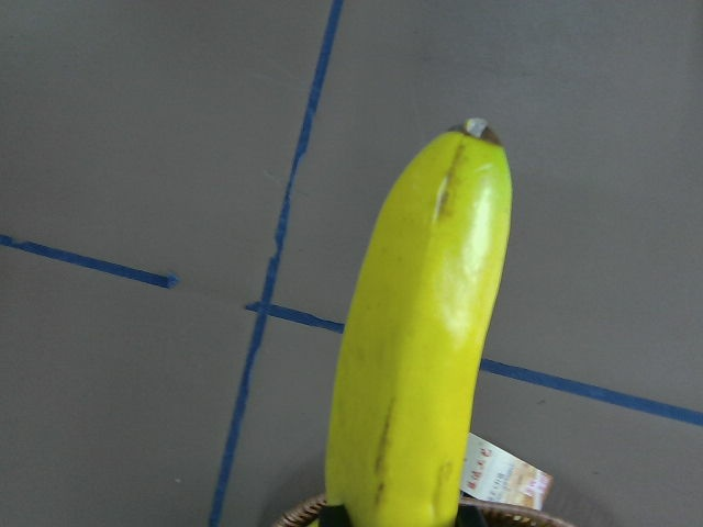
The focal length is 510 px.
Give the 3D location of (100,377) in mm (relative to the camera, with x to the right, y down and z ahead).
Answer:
(-236, 108, 474)

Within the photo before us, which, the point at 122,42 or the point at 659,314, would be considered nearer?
the point at 659,314

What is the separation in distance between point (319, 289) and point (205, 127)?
187 millimetres

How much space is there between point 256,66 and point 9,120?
0.268 metres

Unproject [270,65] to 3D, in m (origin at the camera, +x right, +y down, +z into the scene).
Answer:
(-0.076, -0.181, 0.467)

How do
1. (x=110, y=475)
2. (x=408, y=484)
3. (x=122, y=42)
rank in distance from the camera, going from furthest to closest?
(x=122, y=42) → (x=110, y=475) → (x=408, y=484)

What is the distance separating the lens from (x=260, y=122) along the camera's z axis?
1.525 feet

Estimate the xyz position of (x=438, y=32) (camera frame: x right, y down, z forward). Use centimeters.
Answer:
(7.5, -19.9, 44.1)

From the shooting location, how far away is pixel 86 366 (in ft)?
1.569

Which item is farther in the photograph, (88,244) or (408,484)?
(88,244)

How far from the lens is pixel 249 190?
462 millimetres

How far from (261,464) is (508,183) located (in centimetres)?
38.5

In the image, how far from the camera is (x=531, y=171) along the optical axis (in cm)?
41.8

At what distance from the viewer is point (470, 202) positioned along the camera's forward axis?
0.121 meters

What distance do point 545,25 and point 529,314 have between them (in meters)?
0.242

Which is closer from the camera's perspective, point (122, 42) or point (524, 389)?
point (524, 389)

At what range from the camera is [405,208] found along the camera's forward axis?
0.128 metres

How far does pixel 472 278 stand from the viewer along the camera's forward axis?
119 millimetres

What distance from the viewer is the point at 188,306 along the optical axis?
0.464 m

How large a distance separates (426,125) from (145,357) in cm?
32.8

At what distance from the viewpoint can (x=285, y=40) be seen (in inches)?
18.37

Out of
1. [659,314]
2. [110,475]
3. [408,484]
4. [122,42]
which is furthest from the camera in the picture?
[122,42]

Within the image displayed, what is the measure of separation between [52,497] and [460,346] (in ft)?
1.680
